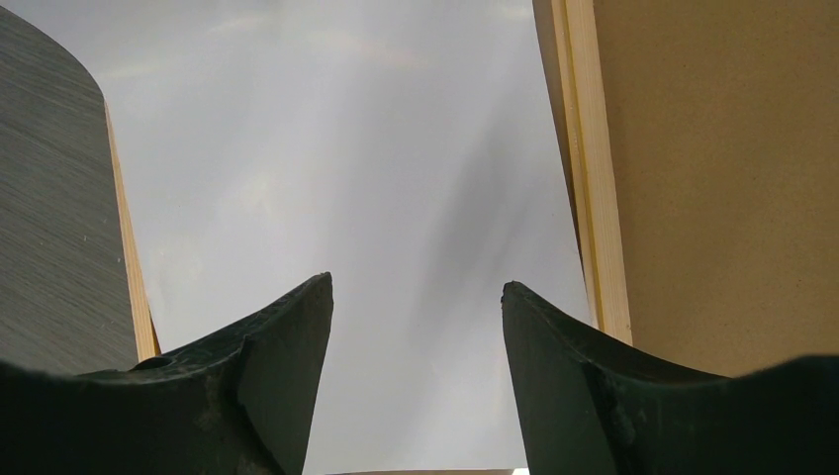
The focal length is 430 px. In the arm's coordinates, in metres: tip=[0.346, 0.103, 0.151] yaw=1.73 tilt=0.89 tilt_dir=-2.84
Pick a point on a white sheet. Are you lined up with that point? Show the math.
White sheet: pixel (333, 126)
Spot straight below the gripper: (452, 264)
Error right in the picture: about -0.082 m
Error up in the picture: about 0.095 m
Picture right, in the arm's axes = (cos(yaw), sin(yaw)) = (cos(1.73), sin(1.73)) = (-0.159, 0.987)
Picture up, in the arm's axes = (-sin(yaw), cos(yaw)) = (-0.987, -0.159)
Move = error right * picture right + error up * picture up = -0.082 * (-0.159, 0.987) + 0.095 * (-0.987, -0.159) = (-0.081, -0.096) m
Target = tip + move = (0.346, 0.103) + (-0.081, -0.096) = (0.265, 0.007) m
Length of the move = sqrt((-0.081)^2 + (-0.096)^2) = 0.126 m
Lined up (within 0.02 m)? 0.126 >= 0.02, so no
